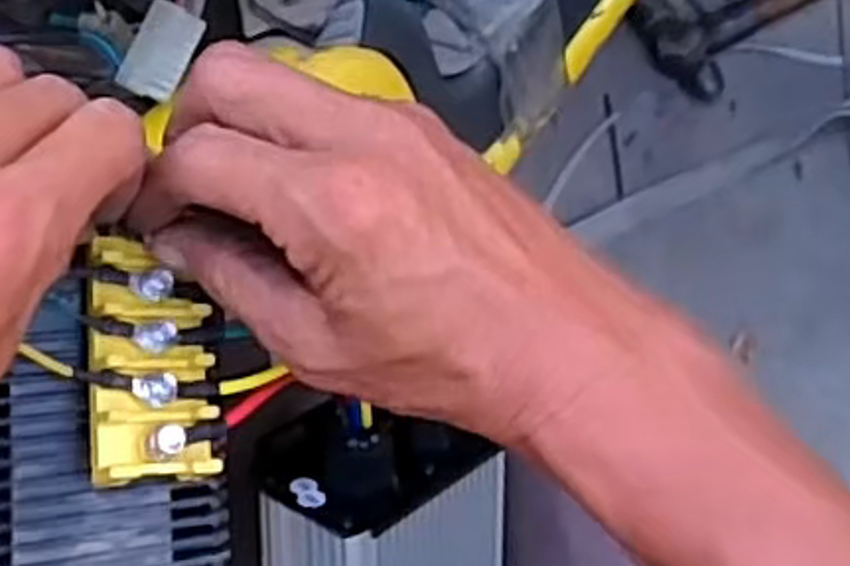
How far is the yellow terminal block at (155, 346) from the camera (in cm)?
36.6
